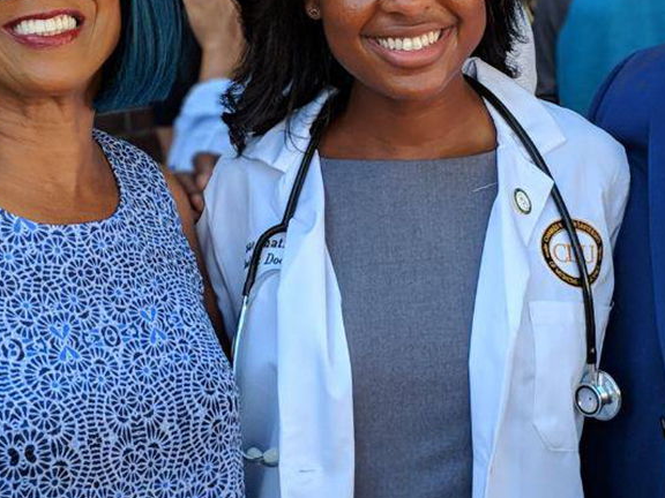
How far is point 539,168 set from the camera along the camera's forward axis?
2.49 m

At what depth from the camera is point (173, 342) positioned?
86.4 inches

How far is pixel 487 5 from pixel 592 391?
798 mm

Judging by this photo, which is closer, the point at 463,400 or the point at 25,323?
the point at 25,323

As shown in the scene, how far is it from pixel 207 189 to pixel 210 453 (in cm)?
62

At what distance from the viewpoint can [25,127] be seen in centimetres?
223

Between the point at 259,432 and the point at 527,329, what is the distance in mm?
452

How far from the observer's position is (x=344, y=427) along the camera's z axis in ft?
7.74

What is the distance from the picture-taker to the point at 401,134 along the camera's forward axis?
259cm

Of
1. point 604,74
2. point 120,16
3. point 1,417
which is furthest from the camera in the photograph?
point 604,74

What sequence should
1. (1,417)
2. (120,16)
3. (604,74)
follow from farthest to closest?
(604,74)
(120,16)
(1,417)

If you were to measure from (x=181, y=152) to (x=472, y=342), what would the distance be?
1578 mm

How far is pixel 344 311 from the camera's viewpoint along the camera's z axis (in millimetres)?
2466

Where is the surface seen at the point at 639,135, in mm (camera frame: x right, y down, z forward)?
(503, -187, 2532)

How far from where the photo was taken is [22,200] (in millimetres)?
2175

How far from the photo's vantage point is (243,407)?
247 cm

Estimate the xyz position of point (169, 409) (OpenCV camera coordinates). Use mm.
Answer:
(-221, 219, 2120)

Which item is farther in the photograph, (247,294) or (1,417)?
(247,294)

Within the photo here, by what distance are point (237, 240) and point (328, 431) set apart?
0.39 metres

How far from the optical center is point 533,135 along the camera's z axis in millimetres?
2535

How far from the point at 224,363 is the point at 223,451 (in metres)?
0.13

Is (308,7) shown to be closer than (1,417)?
No

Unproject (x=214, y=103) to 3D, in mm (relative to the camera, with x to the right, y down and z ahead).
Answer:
(-287, -355, 3811)
